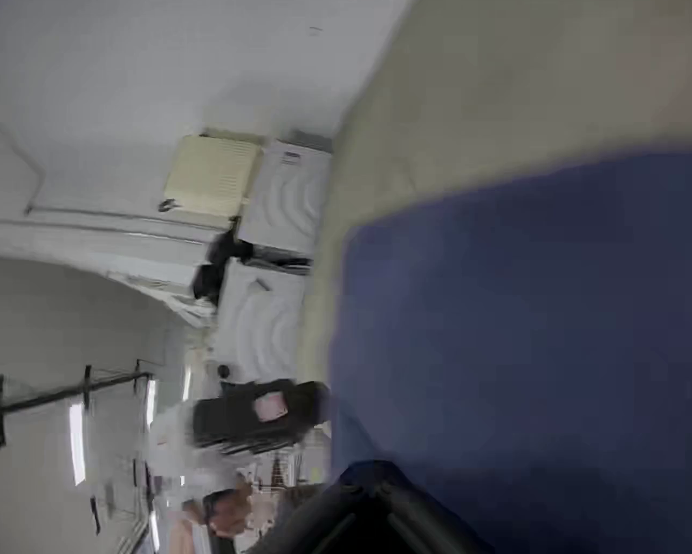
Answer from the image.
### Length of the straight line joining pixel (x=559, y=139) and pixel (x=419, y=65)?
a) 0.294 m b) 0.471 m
a)

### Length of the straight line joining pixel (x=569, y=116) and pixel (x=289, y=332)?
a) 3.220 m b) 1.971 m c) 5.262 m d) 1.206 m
d)

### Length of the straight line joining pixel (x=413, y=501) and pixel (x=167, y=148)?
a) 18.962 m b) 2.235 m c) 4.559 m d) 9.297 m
b)

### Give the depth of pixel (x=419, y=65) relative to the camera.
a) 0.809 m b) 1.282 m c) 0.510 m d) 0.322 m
d)

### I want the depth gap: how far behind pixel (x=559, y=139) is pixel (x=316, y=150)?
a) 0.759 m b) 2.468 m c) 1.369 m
c)

